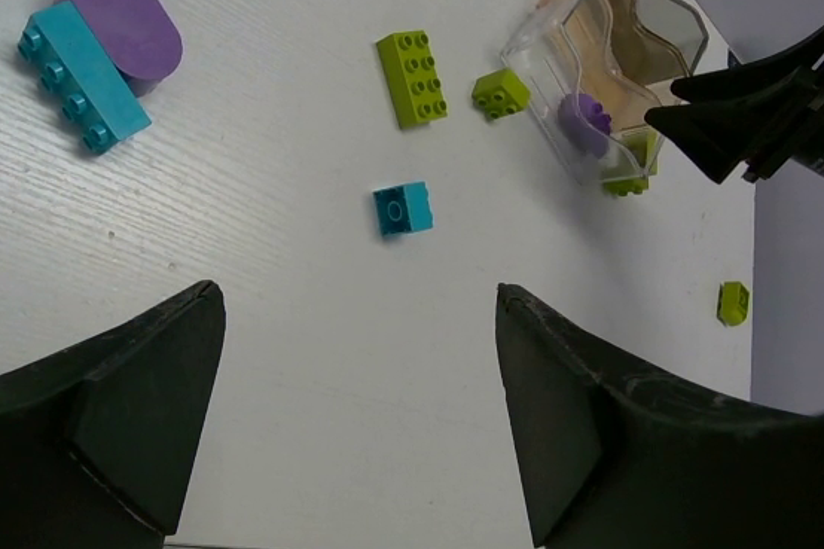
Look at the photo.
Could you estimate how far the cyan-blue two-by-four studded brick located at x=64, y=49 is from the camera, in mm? Depth: 256 mm.
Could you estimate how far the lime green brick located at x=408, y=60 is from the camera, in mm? Depth: 399 mm.
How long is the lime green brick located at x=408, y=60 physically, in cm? close to 6.2 cm
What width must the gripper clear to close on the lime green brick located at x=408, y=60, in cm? 3.5 cm or so.
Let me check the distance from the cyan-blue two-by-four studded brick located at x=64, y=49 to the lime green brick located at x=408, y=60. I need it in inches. About 8.5 in.
